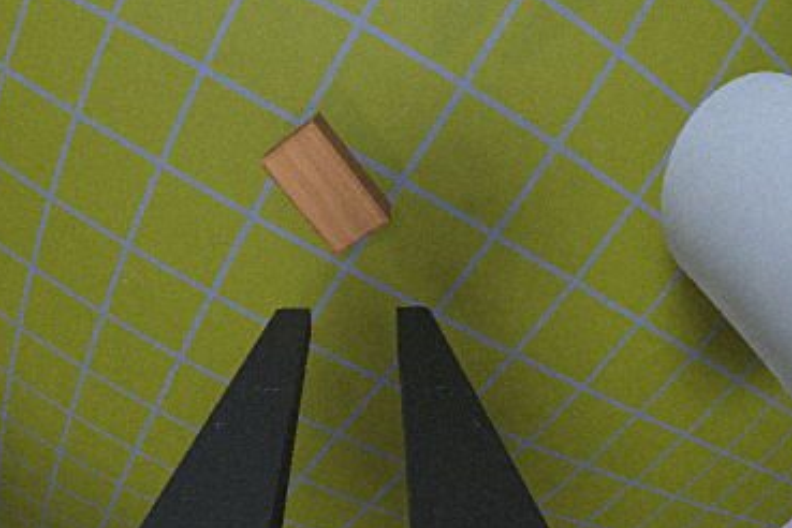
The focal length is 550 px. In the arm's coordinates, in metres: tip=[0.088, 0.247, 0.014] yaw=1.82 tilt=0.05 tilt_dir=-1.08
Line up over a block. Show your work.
Block: pixel (327, 185)
Going straight down, the gripper lands at: (367, 209)
Error right in the image ≈ -0.013 m
Error up in the image ≈ 0.007 m
Image right, in the arm's axes = (cos(yaw), sin(yaw)) = (cos(1.82), sin(1.82)) = (-0.247, 0.969)
Image up, in the arm's axes = (-sin(yaw), cos(yaw)) = (-0.969, -0.247)
Move = error right × image right + error up × image up = -0.013 × (-0.247, 0.969) + 0.007 × (-0.969, -0.247) = (-0.004, -0.014) m
Target = tip + move = (0.088, 0.247) + (-0.004, -0.014) = (0.084, 0.233) m
Distance to move = √((-0.004)² + (-0.014)²) = 0.015 m
Lined up to begin with (within 0.02 m)? 0.015 < 0.02, so yes
